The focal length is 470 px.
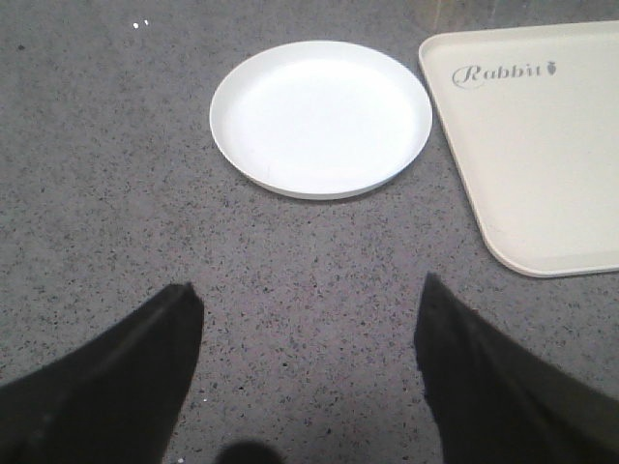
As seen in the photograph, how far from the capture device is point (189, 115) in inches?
16.71

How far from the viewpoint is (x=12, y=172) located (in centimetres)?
38.8

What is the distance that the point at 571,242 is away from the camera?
1.091ft

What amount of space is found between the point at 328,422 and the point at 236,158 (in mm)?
205

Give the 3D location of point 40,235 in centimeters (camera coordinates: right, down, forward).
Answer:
(-19.8, 1.8, 35.1)

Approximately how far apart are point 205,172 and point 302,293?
0.442 feet

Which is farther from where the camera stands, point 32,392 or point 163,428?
point 163,428

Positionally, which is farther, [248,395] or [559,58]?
[559,58]

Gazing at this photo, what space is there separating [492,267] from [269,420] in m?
0.178

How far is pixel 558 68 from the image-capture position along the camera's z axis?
442 millimetres

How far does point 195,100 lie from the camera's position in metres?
0.437

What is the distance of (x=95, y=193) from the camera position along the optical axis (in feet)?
1.224

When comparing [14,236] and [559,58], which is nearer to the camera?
[14,236]

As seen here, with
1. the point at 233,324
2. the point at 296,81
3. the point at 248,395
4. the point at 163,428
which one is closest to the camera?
the point at 163,428

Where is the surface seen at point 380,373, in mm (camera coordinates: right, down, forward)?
(42, 98, 286)

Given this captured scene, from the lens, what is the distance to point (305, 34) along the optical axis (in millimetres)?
496

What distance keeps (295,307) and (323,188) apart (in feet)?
0.332

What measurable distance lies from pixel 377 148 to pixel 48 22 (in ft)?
1.276

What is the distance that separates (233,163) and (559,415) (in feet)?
1.034

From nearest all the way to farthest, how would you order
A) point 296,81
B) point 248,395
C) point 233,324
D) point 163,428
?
point 163,428 → point 248,395 → point 233,324 → point 296,81

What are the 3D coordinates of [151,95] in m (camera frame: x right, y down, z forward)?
(-0.147, -0.107, 0.440)

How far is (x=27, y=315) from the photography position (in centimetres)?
31.4

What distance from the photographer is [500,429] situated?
0.078m
